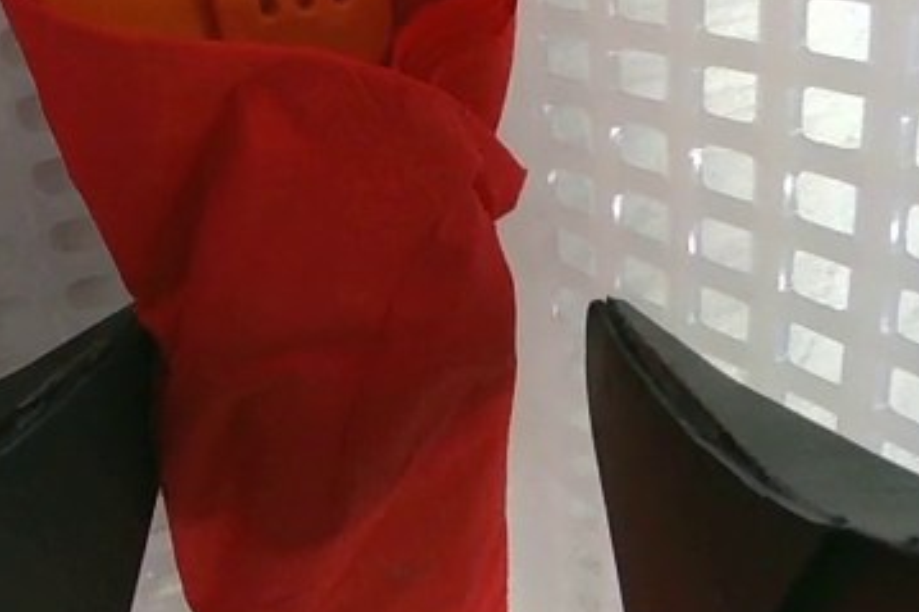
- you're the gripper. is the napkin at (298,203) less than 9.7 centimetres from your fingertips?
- yes
